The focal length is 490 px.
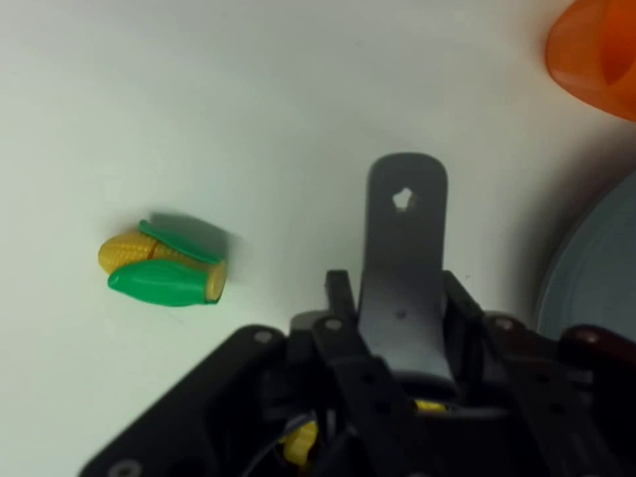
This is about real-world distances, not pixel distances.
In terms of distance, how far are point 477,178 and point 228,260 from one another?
16.5 centimetres

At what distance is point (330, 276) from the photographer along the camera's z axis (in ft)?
0.52

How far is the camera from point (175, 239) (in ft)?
0.95

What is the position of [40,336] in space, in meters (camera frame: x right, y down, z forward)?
(-0.198, 0.070, 0.338)

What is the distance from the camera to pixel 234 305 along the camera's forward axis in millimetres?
328

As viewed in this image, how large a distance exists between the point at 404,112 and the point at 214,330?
19.0cm

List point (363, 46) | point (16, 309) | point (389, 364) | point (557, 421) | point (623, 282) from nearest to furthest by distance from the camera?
point (557, 421)
point (389, 364)
point (363, 46)
point (623, 282)
point (16, 309)

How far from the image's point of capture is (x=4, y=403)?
0.35m

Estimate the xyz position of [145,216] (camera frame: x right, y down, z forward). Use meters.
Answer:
(-0.112, -0.014, 0.310)

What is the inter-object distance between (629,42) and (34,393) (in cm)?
44.6

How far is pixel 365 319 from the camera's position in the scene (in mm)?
149

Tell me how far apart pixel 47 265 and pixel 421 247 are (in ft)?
0.90

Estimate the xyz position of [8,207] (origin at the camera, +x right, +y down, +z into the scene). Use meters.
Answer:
(-0.203, -0.020, 0.310)

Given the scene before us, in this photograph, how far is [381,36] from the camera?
0.28m

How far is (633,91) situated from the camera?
26.3 cm

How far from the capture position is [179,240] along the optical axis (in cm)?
29.2

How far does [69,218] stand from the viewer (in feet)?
1.02

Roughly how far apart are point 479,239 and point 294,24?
0.17 m

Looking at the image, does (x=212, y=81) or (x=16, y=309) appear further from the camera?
(x=16, y=309)

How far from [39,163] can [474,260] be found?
0.28 meters

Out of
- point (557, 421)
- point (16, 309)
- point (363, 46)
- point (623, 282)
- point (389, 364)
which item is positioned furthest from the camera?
point (16, 309)

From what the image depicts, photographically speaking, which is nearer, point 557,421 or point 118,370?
point 557,421

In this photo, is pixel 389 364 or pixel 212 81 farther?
pixel 212 81
